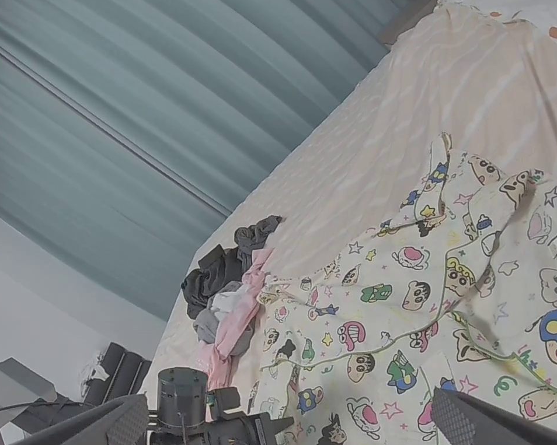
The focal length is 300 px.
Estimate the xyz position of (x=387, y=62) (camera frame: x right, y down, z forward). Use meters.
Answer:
(0.408, -0.610, 1.036)

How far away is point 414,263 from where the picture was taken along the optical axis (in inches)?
16.20

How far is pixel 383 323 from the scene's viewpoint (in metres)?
0.376

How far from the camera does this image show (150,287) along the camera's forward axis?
103.57 inches

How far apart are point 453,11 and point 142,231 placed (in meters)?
2.283

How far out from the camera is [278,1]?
1.293m

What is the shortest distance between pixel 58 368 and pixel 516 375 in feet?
10.631

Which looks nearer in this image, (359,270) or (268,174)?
(359,270)

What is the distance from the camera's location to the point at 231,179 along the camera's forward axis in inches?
74.46

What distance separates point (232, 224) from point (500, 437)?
1515 mm

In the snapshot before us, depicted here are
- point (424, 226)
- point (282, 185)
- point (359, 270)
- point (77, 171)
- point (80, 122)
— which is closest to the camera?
point (424, 226)

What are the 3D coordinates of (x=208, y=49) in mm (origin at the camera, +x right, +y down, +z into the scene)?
(-362, -903, 1448)

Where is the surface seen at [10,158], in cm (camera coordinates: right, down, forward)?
(-213.2, -55.2, 191.2)

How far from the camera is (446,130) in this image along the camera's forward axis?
44.7 cm

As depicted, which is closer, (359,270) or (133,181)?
(359,270)

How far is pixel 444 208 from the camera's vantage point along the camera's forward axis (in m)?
0.411

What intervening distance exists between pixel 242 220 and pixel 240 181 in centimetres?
52.6

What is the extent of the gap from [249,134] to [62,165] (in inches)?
56.11

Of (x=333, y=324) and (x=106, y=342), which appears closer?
(x=333, y=324)

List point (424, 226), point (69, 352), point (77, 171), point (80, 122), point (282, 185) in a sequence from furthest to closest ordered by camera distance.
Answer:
point (69, 352)
point (77, 171)
point (80, 122)
point (282, 185)
point (424, 226)

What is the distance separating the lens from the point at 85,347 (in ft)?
8.152

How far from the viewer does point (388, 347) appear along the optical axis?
355 millimetres

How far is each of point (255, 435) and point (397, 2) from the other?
1818 millimetres
